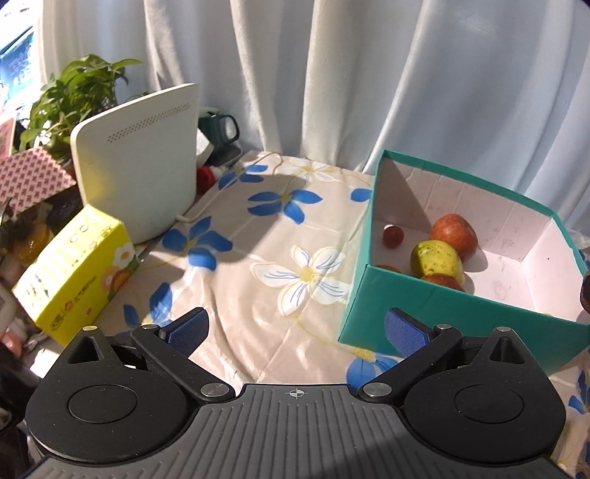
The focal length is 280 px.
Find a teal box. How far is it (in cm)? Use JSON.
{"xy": [523, 280], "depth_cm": 30.7}
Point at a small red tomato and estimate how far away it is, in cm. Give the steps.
Position in the image: (392, 233)
Edges: (392, 248), (394, 225)
Apparent size = √((394 − 392)² + (248 − 225)²) = 23 px
Real size ≈ 3.0 cm
Distance = focal length × real size / apparent size = 280 × 3.0 / 23 = 36.5 cm
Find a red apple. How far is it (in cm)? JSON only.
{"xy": [453, 230], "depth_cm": 29.4}
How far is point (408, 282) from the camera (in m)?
0.167
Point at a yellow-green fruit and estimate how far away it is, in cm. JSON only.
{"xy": [433, 257], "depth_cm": 25.9}
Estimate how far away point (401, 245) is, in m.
0.347
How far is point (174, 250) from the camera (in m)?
0.317
